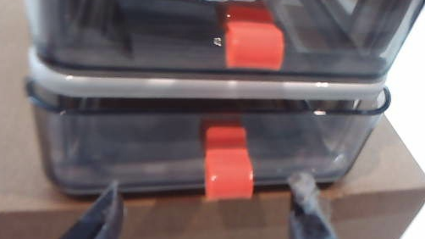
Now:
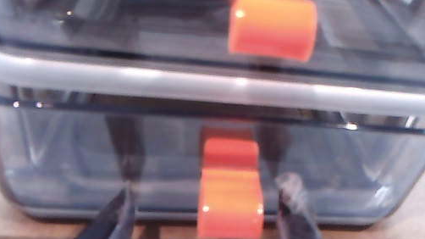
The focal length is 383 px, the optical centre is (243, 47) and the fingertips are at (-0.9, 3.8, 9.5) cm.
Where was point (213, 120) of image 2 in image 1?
[211, 114]
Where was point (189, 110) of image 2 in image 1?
[192, 108]
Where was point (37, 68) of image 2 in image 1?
[85, 82]
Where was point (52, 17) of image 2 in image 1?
[94, 46]
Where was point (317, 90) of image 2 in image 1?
[287, 85]
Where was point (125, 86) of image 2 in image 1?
[151, 92]
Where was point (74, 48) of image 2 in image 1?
[112, 67]
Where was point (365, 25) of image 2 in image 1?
[320, 33]
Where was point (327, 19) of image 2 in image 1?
[291, 31]
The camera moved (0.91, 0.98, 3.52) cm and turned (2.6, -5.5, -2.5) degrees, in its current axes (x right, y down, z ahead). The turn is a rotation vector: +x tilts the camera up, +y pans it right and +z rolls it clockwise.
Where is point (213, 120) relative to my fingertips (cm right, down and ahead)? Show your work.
In image 1: (211, 114)
Lens distortion: small
Without the rotation = (211, 114) rotated by (-2.6, 5.5, 2.5) degrees = (244, 131)
Shift in x = 244 - 213 = 31 px
Pixels from centre = 244 - 243 = 1 px
Depth = (focal length · move right - pixels from centre · move ahead) / shift = (383 · 0.91 - 1 · 3.52) / 31 = (348.53 - 3.52) / 31 = 345.01 / 31 = 11.1 cm
Right of the camera = (x - centre x) · depth / focal length = (213 - 243) · 11.1 / 383 = -0.9 cm
Down from the camera = (y - centre y) · depth / focal length = (120 - 47) · 11.1 / 383 = 2.1 cm
Offset = (right, down, depth) - fingertips = (-0.9, 2.1, 11.1) - (-0.9, 3.8, 9.5) = (0.0, -1.7, 1.6) cm
Would closing now pinch that exact spot? no
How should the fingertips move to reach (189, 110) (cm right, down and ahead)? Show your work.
In image 1: (192, 108)
Lens distortion: small
Without the rotation = (192, 108) rotated by (-2.6, 5.5, 2.5) degrees = (226, 124)
Shift in x = 226 - 189 = 37 px
Pixels from centre = 226 - 243 = -17 px
Depth = (focal length · move right - pixels from centre · move ahead) / shift = (383 · 0.91 - (-17) · 3.52) / 37 = (348.53 - (-59.84)) / 37 = 408.37 / 37 = 11.0 cm
Right of the camera = (x - centre x) · depth / focal length = (189 - 243) · 11.0 / 383 = -1.6 cm
Down from the camera = (y - centre y) · depth / focal length = (110 - 47) · 11.0 / 383 = 1.8 cm
Offset = (right, down, depth) - fingertips = (-1.6, 1.8, 11.0) - (-0.9, 3.8, 9.5) = (-0.7, -2.0, 1.5) cm
Would closing now pinch that exact spot? no
